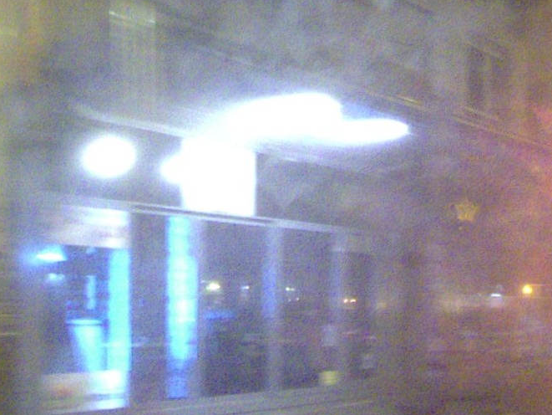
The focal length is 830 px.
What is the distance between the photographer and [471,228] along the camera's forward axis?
1581 centimetres

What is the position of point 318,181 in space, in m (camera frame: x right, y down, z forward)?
(0.54, -0.34, 12.11)

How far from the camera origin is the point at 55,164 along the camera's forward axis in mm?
8376

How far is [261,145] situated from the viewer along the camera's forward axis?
11.1 meters

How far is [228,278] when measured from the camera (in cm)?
1552

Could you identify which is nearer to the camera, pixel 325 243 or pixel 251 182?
pixel 251 182

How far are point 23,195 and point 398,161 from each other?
6.83m

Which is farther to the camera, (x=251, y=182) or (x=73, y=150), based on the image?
(x=251, y=182)

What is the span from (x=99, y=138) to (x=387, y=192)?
5.94m

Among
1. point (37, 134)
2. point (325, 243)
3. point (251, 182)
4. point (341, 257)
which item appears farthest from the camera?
point (325, 243)

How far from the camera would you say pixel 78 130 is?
860 centimetres

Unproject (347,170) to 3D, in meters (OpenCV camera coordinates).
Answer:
(0.97, -0.49, 12.65)

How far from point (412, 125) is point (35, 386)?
5.27 metres

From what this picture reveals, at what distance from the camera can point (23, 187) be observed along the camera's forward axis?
314 inches

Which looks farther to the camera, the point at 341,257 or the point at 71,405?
the point at 341,257

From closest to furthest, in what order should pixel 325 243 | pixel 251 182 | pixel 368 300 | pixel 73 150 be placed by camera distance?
pixel 73 150 → pixel 251 182 → pixel 368 300 → pixel 325 243

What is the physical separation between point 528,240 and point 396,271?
502 centimetres

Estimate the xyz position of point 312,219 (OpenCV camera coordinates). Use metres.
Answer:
(0.47, 0.17, 11.92)

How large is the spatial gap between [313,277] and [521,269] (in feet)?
19.0

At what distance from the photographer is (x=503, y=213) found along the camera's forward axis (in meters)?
17.0

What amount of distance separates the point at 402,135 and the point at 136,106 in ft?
25.6

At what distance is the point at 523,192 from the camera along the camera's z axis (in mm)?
17368

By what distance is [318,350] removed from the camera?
14.2 metres
